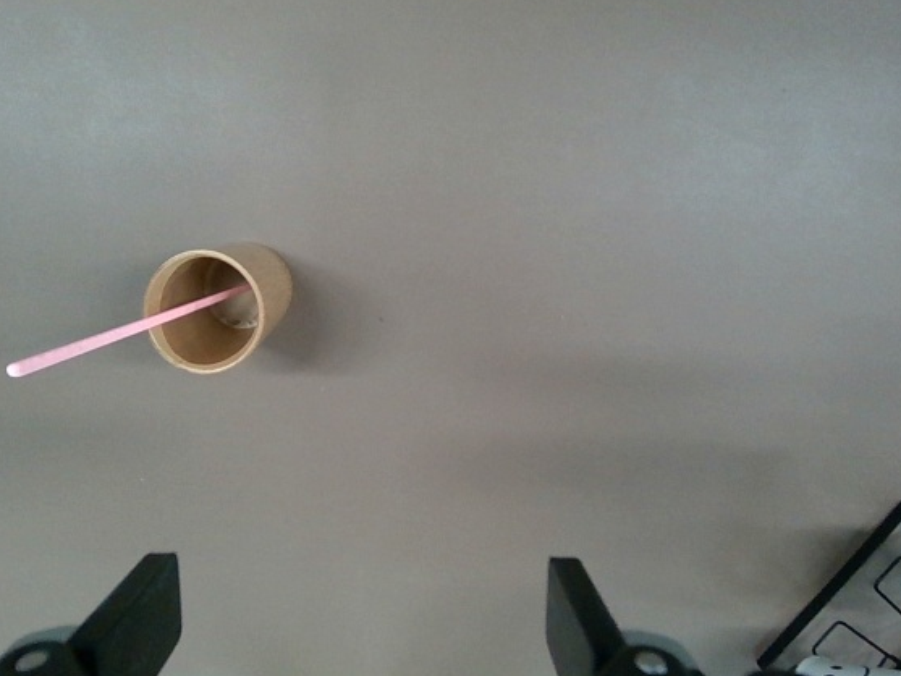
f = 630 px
Lining my fingers up with the pink chopstick at x=57, y=356 takes a sideways move of 176 mm to the left.
Moving straight along its axis, the tool tip reaches the level of the brown cup at x=211, y=340 after 319 mm.
Along the gripper's pointing direction, the pink chopstick at x=57, y=356 lies ahead of the fingertips by 173 mm.
The in-plane displacement between the gripper axis and the brown cup at x=211, y=340 amounts to 139 mm to the left and 26 mm up.
The gripper's vertical error to the pink chopstick at x=57, y=356, expressed in its own frame, is 33 mm up.
